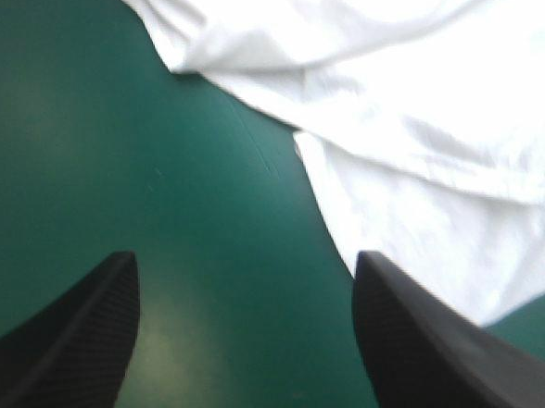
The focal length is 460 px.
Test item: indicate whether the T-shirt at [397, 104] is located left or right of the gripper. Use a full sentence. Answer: To line up with the T-shirt at [397, 104], the gripper must shift right.
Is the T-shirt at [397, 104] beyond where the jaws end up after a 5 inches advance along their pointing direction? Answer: yes
